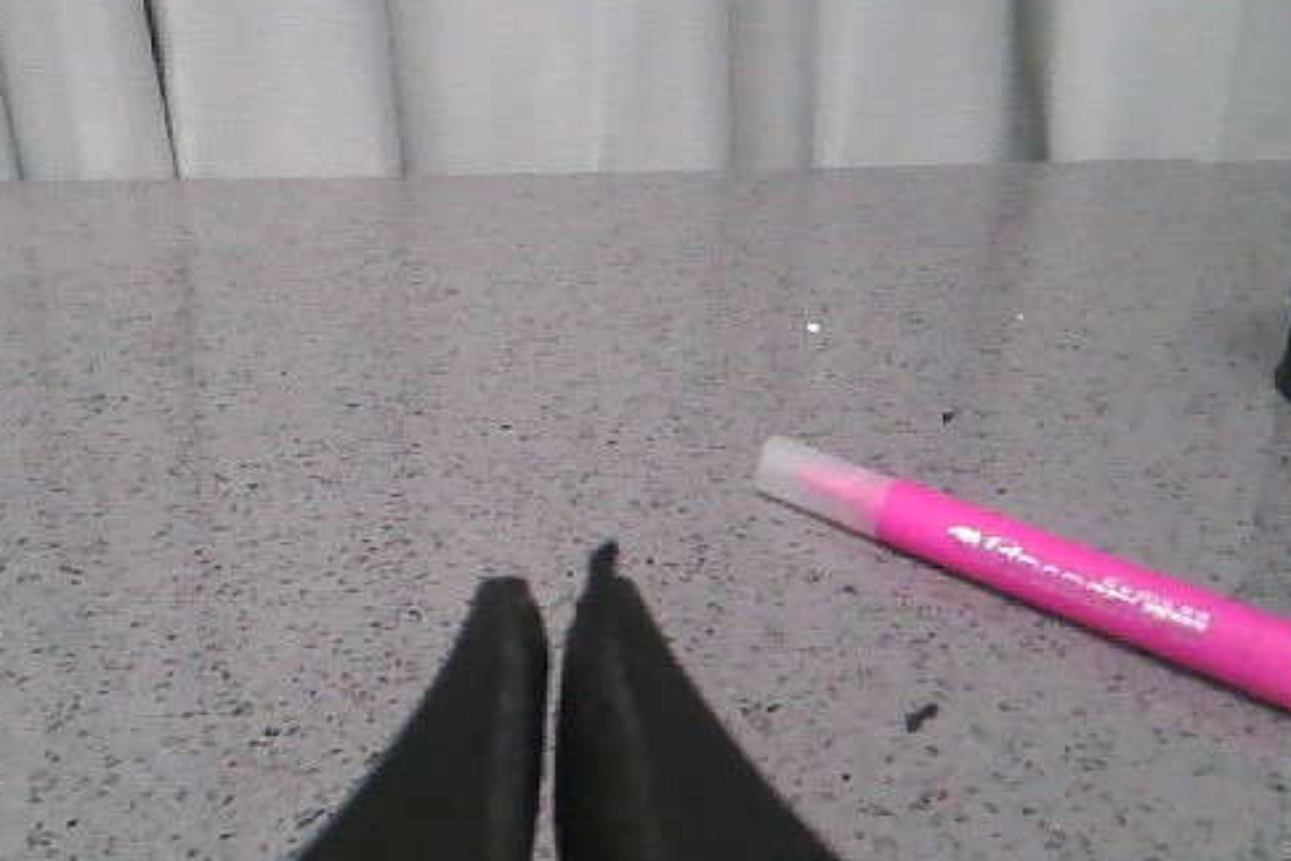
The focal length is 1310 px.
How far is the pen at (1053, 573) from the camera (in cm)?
28.5
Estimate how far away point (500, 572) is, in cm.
30.6
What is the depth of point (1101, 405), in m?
0.387
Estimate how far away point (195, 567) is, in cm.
31.1
